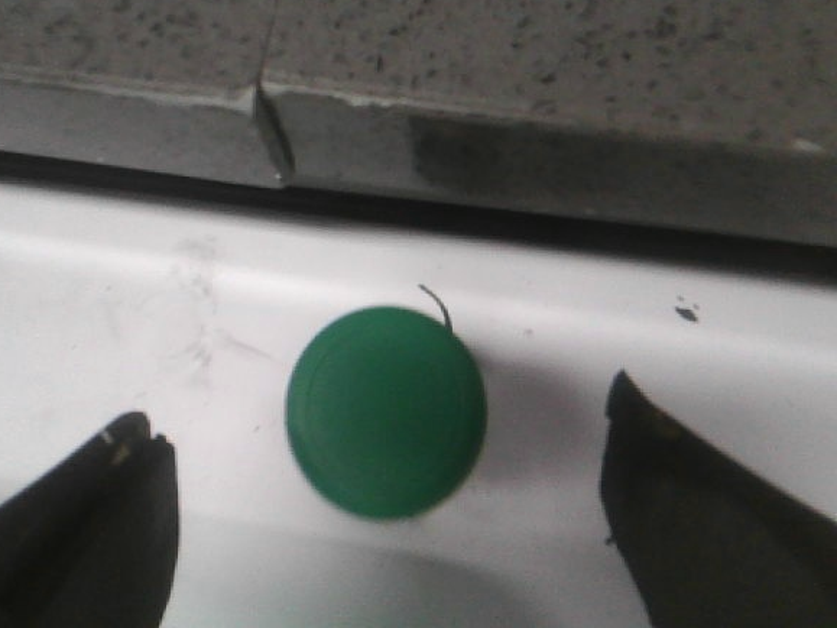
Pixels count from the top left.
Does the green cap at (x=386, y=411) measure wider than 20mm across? Yes
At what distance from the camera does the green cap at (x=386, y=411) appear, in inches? 5.3
